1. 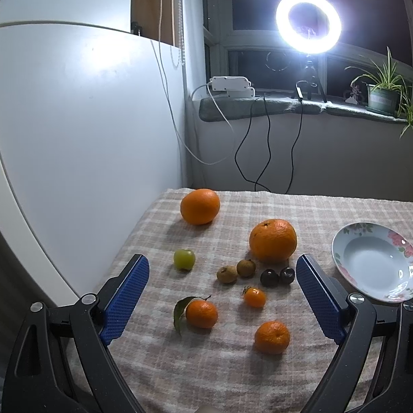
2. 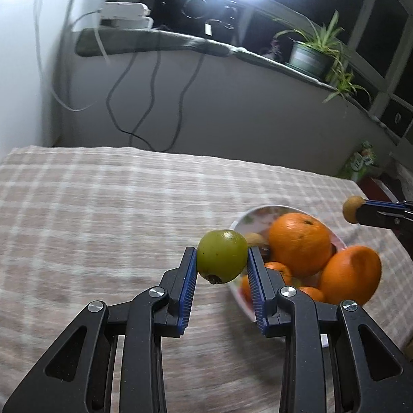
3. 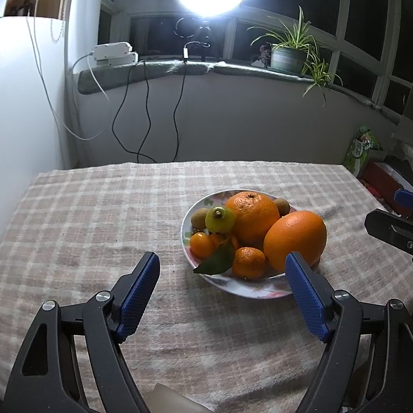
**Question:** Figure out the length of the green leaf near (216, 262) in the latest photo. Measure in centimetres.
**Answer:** 4.1 cm

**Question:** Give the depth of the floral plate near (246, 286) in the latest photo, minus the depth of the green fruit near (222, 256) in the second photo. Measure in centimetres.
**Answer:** 9.3 cm

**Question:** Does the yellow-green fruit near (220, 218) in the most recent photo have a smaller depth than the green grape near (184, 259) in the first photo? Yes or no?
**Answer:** yes

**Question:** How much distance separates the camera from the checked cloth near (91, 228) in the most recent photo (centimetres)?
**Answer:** 26.2 cm

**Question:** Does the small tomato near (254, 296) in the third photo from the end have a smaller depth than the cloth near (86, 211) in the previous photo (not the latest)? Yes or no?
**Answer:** no

